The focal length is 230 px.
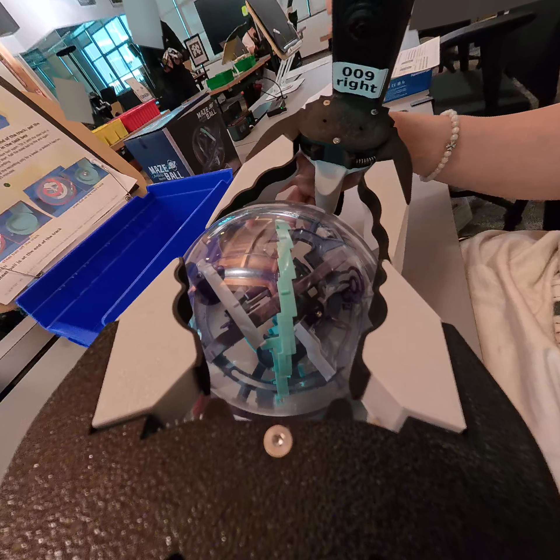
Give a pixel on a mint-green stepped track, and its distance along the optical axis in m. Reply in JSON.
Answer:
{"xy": [283, 303], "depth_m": 0.116}

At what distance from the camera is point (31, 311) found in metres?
0.324

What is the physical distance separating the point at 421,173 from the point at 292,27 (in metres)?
1.378

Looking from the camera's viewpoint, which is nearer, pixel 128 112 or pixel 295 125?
pixel 295 125

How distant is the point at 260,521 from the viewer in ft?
0.131

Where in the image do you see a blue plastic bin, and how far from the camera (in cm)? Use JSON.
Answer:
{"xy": [121, 257], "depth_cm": 41.9}

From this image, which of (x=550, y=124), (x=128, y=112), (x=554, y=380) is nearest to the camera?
(x=554, y=380)

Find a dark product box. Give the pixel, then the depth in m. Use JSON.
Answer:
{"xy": [187, 145], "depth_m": 0.517}

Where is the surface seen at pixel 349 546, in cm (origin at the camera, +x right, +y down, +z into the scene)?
(1.1, 4.3, 3.8)

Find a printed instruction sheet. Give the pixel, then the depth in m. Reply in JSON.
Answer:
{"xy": [45, 181], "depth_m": 0.380}

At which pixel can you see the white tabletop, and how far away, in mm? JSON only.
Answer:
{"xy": [424, 242], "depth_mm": 285}

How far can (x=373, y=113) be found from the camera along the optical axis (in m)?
0.193

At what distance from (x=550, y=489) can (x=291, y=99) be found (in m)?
1.290

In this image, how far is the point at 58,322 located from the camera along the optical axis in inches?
13.42

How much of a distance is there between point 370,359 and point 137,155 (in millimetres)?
699

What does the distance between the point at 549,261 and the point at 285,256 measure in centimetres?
32.4

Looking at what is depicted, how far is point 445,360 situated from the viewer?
7.2cm

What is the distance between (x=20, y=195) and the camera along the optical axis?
356 mm

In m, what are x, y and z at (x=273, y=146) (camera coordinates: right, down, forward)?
(-0.006, -0.111, 0.196)

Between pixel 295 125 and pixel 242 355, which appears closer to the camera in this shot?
pixel 242 355

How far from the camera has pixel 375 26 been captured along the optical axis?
13.8cm

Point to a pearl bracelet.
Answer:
(448, 145)

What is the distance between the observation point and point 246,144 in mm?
794
